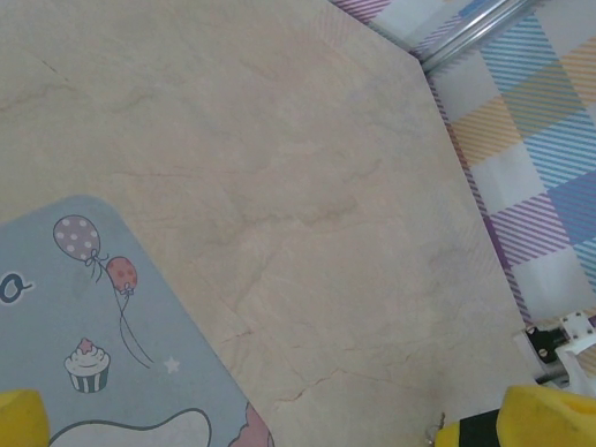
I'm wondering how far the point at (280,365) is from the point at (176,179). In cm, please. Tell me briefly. The Euclidean distance from the point at (176,179) to the point at (280,365) measures 14.0 centimeters.
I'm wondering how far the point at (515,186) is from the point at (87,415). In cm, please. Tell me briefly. The Euclidean distance from the point at (87,415) to the point at (515,186) measures 72.4 centimeters.
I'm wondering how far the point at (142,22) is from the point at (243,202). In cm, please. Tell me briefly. The Euclidean distance from the point at (243,202) to the point at (142,22) measures 15.5 centimeters.
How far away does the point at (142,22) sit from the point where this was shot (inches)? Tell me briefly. Along the camera's viewing axis, the point at (142,22) is 13.2 inches out.
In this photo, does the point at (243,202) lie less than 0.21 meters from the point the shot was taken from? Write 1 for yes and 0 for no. 0
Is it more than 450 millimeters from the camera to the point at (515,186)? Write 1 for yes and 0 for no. 1
